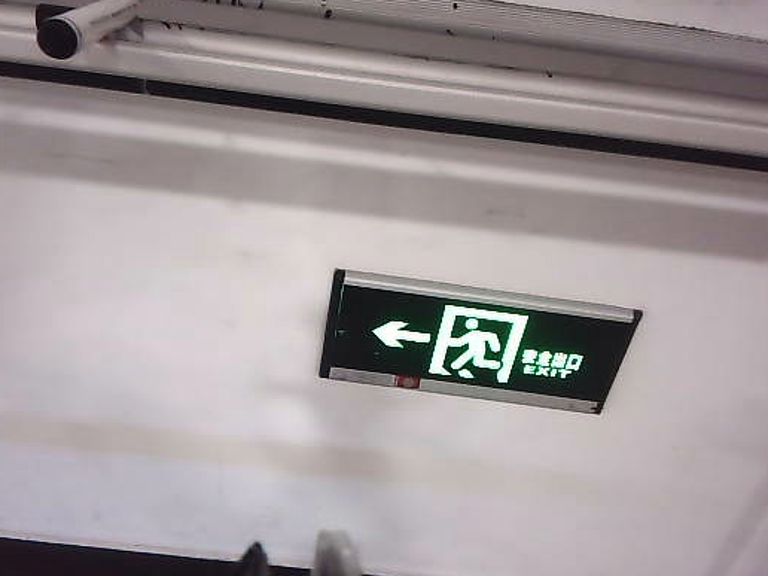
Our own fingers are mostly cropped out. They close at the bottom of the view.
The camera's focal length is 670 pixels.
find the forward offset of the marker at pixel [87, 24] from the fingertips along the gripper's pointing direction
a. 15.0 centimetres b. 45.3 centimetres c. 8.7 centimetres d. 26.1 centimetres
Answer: d. 26.1 centimetres
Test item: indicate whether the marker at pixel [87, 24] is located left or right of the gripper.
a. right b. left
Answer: b. left
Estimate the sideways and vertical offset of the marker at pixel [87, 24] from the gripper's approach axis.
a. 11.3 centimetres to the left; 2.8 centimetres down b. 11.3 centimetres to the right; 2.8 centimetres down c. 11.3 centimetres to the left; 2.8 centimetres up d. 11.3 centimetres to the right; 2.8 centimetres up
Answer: c. 11.3 centimetres to the left; 2.8 centimetres up
